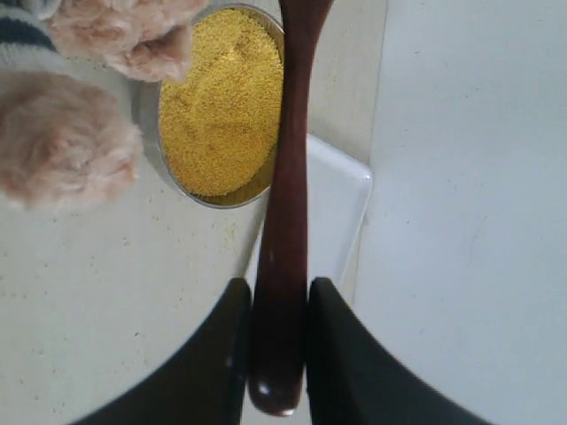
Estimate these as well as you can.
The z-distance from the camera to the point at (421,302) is 577 millimeters.
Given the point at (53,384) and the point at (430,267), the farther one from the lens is the point at (430,267).
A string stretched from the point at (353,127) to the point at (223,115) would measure 254 millimeters.
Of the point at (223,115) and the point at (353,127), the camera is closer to the point at (223,115).
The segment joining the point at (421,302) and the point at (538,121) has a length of 263 millimeters.
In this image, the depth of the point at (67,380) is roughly 325 millimeters.
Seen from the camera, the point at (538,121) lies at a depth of 448 millimeters.
